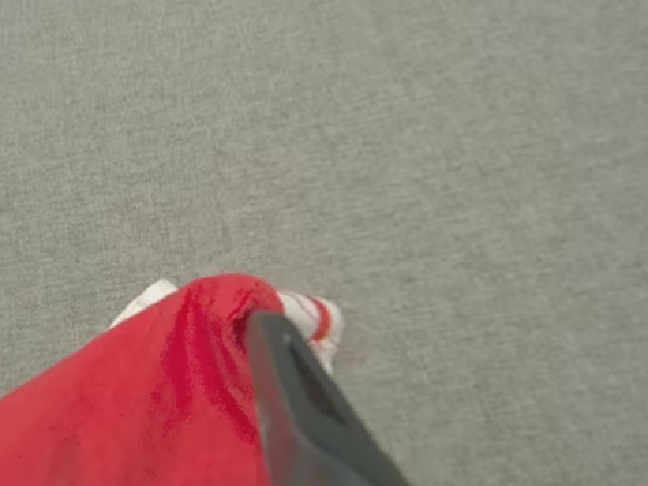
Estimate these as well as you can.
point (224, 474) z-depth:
14.3 cm
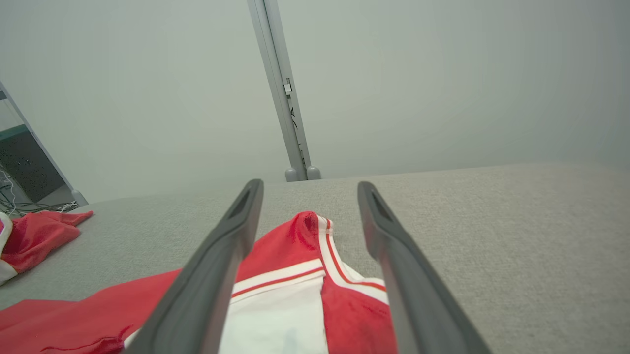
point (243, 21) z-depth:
57.1 cm
